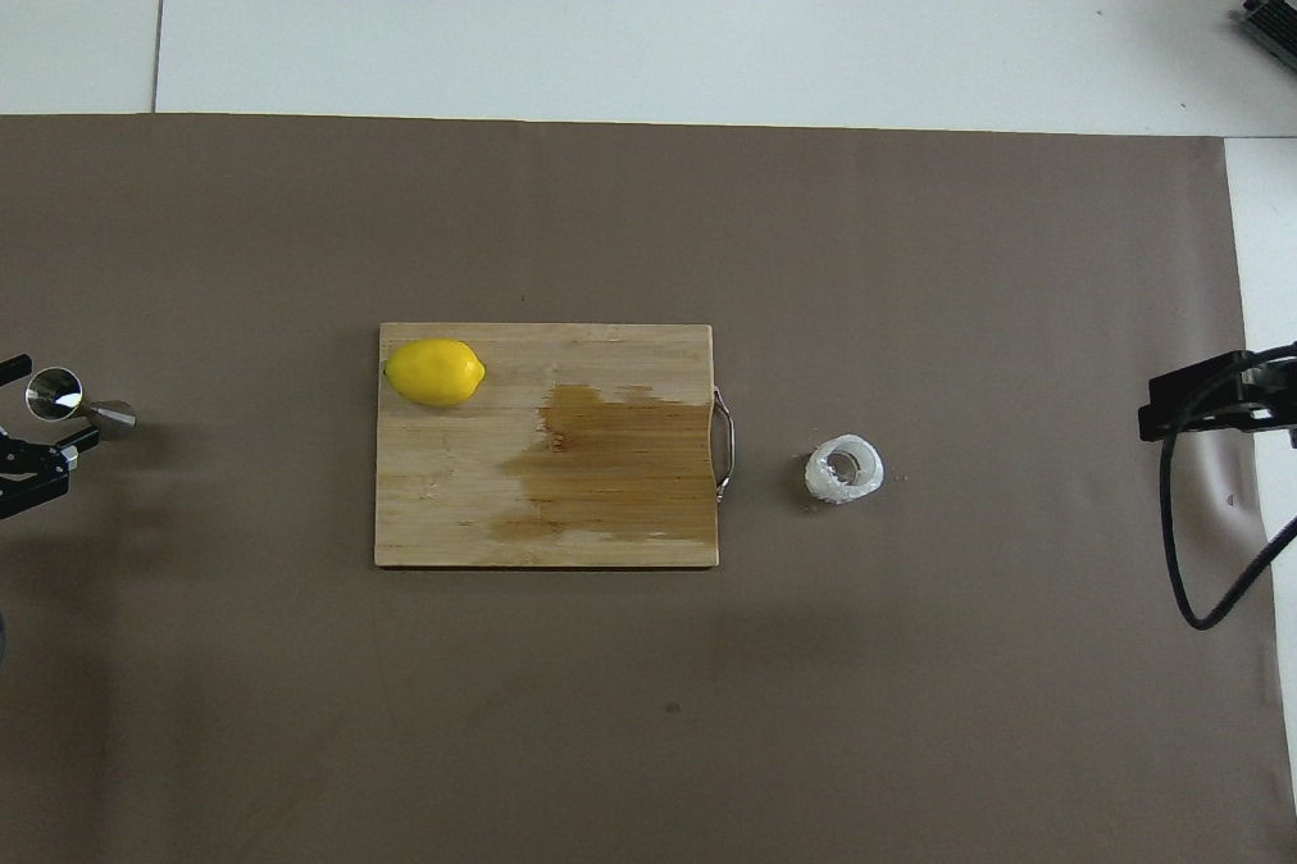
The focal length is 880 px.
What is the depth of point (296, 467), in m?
0.881
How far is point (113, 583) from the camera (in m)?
0.853
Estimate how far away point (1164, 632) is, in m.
0.860
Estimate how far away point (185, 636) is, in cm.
85.3
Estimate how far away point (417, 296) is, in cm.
90.2
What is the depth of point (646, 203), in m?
0.924
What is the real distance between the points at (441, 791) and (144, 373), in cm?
50.9
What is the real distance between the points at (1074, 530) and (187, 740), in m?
0.900
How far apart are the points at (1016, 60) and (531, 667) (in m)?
0.835
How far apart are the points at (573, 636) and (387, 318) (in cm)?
37.0
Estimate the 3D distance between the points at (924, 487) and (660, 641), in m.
0.310
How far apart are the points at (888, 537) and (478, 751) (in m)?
0.459
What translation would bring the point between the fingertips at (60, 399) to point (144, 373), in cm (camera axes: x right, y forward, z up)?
2.6, 11.1, 3.4
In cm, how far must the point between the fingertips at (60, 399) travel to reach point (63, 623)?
22.5
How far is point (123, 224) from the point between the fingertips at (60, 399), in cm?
23.0
